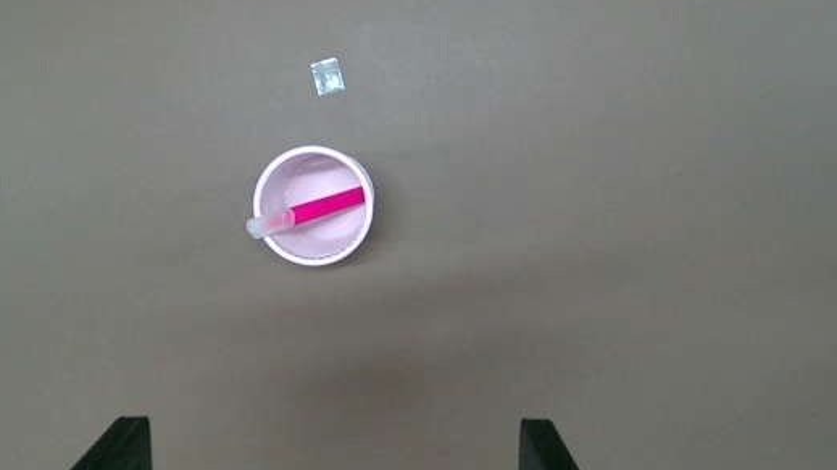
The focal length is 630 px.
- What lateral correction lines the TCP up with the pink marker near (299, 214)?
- 2 inches to the left.
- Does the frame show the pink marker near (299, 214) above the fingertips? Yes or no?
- Yes.
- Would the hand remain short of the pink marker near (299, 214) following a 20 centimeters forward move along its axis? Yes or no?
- Yes.
